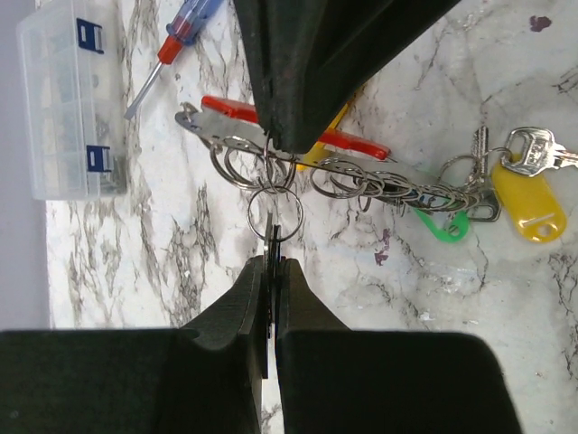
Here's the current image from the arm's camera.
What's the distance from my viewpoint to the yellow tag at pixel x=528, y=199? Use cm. 18.5
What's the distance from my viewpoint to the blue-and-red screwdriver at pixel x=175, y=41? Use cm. 29.9
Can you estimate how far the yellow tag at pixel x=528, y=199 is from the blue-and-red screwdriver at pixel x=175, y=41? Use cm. 28.9
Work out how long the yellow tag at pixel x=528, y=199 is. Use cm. 4.0
